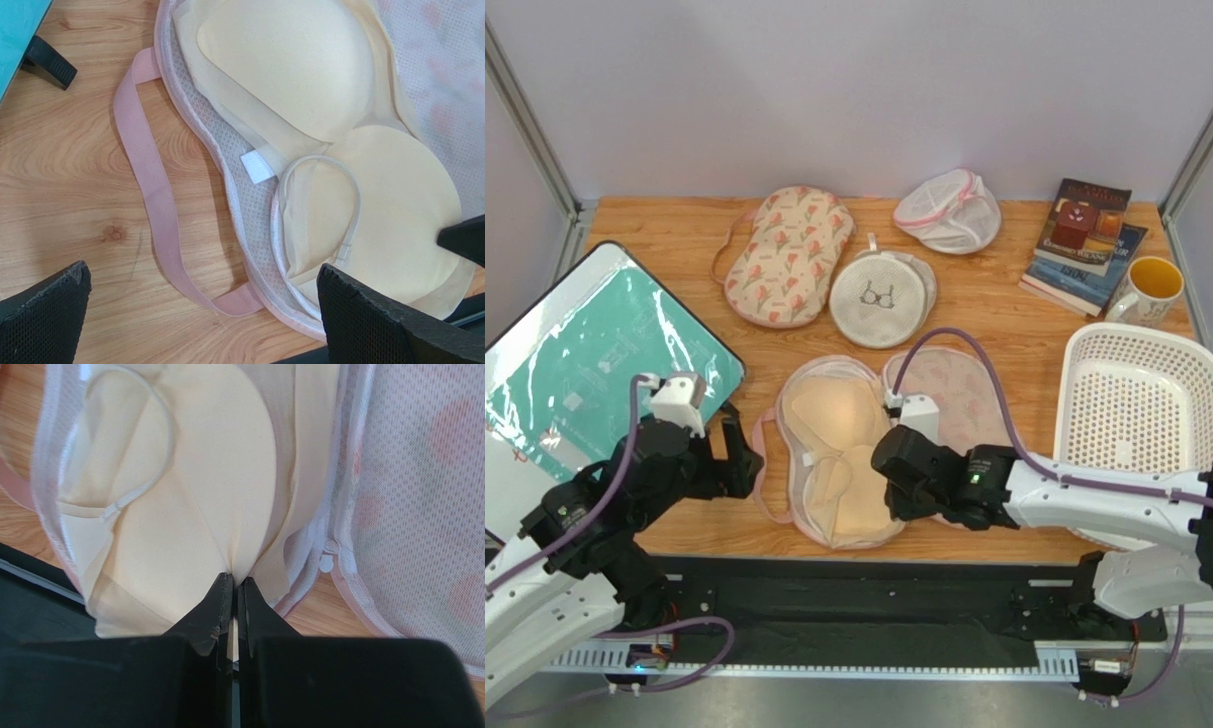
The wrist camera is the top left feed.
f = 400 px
* **axial distance tip to the pink strap at (152, 194):** 10.8 cm
* **the pink strap at (152, 194) horizontal offset from tool tip:** left 3.6 cm
